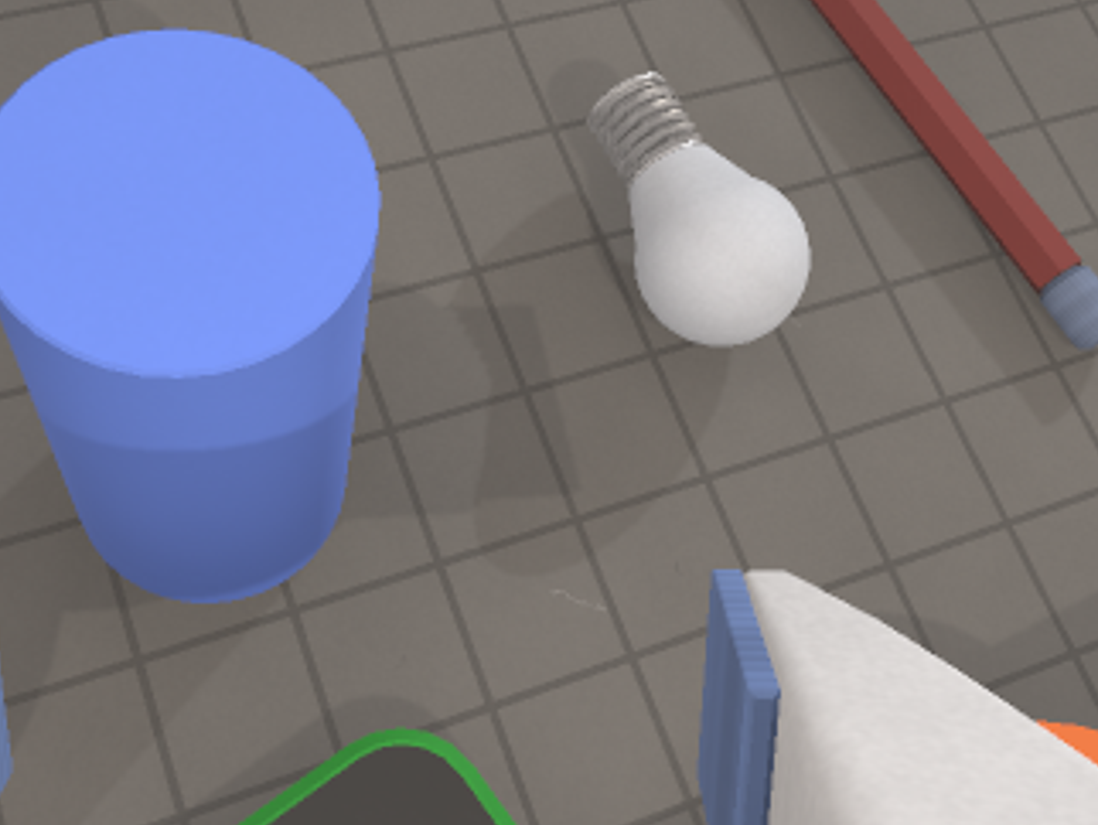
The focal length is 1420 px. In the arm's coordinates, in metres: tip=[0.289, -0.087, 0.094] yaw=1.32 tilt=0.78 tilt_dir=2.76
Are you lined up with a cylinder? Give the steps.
Cylinder: at (185, 298)
Spot straight below the gripper: (329, 783)
Error right in the picture ≈ -0.014 m
Error up in the picture ≈ 0.027 m
Picture right, in the arm's axes = (cos(yaw), sin(yaw)) = (cos(1.32), sin(1.32)) = (0.248, 0.969)
Picture up, in the arm's axes = (-sin(yaw), cos(yaw)) = (-0.969, 0.248)
Move = error right · picture right + error up · picture up = -0.014 · (0.248, 0.969) + 0.027 · (-0.969, 0.248) = (-0.030, -0.007) m
New position = tip + move = (0.289, -0.087) + (-0.030, -0.007) = (0.259, -0.094) m
Length of the move = √((-0.030)² + (-0.007)²) = 0.031 m
Lined up (within 0.02 m)? 0.031 ≥ 0.02, so no
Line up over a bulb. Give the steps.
Bulb: at (700, 223)
Spot straight below the gripper: (329, 783)
Error right in the picture ≈ 0.039 m
Error up in the picture ≈ 0.065 m
Picture right, in the arm's axes = (cos(yaw), sin(yaw)) = (cos(1.32), sin(1.32)) = (0.248, 0.969)
Picture up, in the arm's axes = (-sin(yaw), cos(yaw)) = (-0.969, 0.248)
Move = error right · picture right + error up · picture up = 0.039 · (0.248, 0.969) + 0.065 · (-0.969, 0.248) = (-0.053, 0.054) m
New position = tip + move = (0.289, -0.087) + (-0.053, 0.054) = (0.236, -0.033) m
Length of the move = √((-0.053)² + 0.054²) = 0.076 m
Lined up to begin with (within 0.02 m)? 0.076 ≥ 0.02, so no
